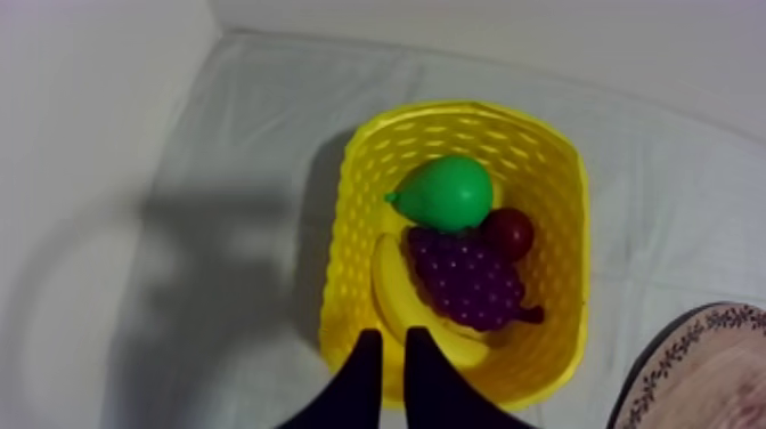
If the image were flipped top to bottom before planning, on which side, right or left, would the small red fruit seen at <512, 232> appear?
right

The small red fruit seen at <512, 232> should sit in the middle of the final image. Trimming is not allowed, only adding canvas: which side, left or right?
right

